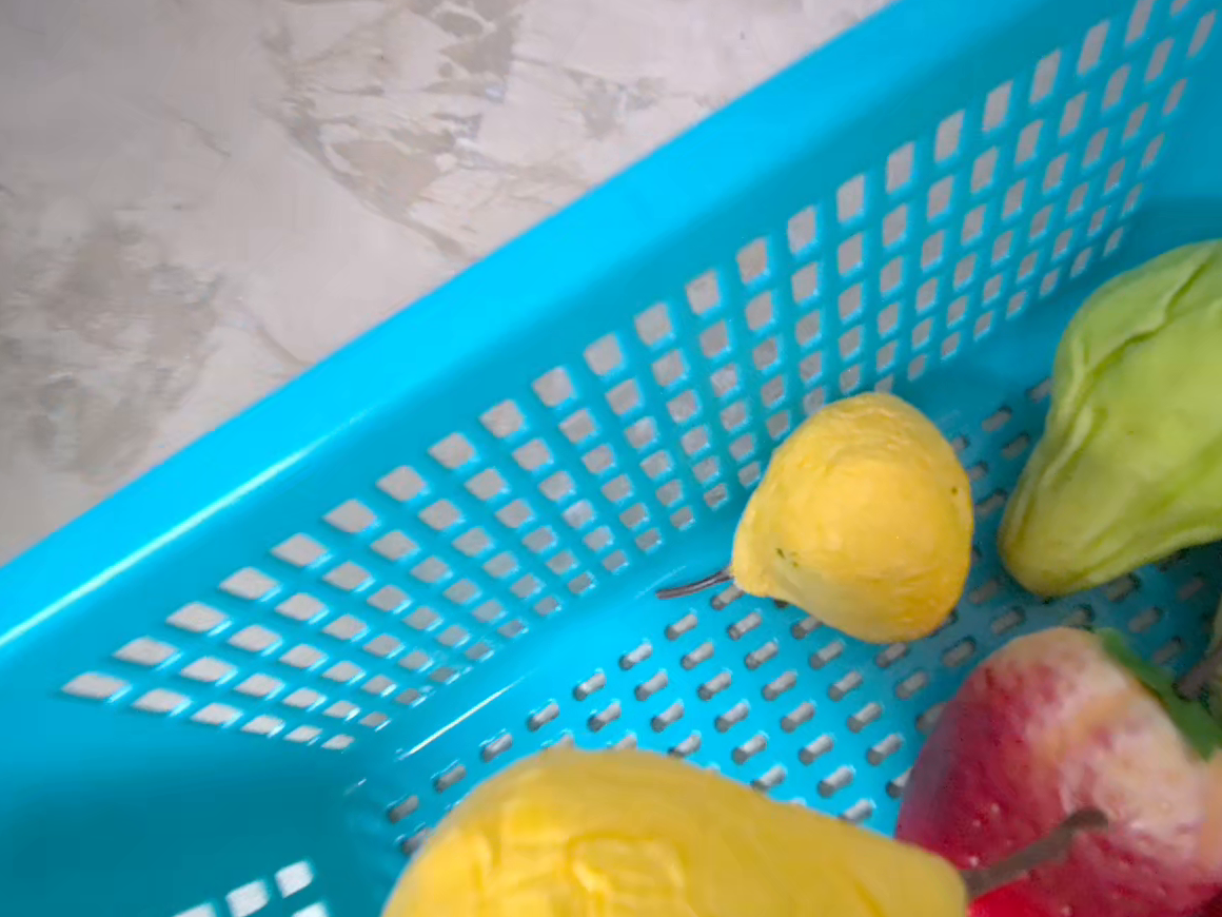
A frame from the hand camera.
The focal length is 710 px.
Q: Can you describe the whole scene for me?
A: A bright blue plastic basket with perforated sides and floor sits on a mottled grey-beige surface. Inside it are fruit-like objects: two yellow ones with dark stems, a green one and a red and pale one. Some of them are cut off by the edges of the photo.
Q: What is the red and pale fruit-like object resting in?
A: The blue plastic basket
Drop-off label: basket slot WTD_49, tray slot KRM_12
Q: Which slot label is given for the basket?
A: WTD_49
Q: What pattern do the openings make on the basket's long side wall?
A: A grid of small four-sided holes
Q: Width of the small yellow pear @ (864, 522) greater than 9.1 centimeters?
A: no
